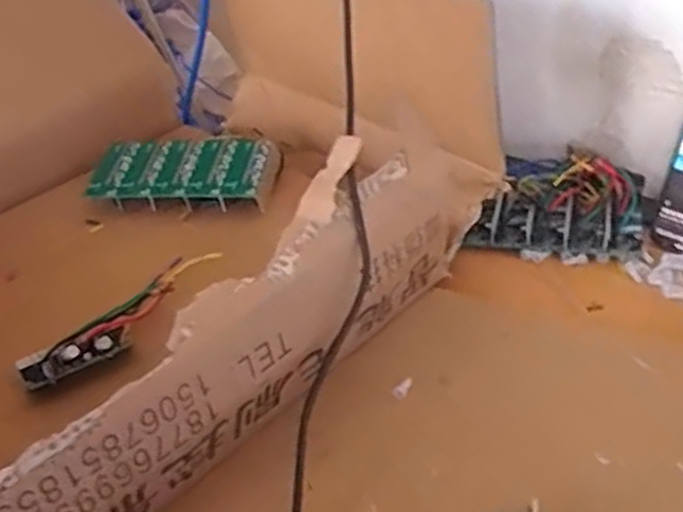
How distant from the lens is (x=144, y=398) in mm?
471

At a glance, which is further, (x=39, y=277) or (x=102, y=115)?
(x=102, y=115)

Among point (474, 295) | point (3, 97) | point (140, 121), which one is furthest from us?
point (140, 121)

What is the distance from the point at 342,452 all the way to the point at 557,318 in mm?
218

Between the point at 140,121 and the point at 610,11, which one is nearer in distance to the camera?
the point at 610,11

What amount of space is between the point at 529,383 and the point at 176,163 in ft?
1.225

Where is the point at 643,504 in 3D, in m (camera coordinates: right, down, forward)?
(0.185, 0.152, 0.511)

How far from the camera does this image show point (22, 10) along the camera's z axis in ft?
2.417

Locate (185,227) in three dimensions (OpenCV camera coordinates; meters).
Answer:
(-0.138, -0.025, 0.729)

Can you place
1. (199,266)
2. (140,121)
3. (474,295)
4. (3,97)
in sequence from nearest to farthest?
(199,266), (474,295), (3,97), (140,121)

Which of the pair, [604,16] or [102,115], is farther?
[102,115]

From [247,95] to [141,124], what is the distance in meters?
0.119

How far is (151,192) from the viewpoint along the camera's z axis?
735 millimetres

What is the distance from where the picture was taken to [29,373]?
1.855 ft

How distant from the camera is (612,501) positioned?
0.516 meters

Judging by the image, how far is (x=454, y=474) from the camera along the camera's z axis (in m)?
0.551

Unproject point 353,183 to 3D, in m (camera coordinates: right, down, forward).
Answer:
(0.008, -0.051, 0.575)

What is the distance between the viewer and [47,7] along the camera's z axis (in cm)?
74.7

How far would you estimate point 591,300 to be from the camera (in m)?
0.696

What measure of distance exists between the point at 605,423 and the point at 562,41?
1.266 ft

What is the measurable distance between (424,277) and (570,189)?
0.201 m

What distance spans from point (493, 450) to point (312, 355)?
0.453ft

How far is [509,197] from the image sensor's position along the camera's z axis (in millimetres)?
787
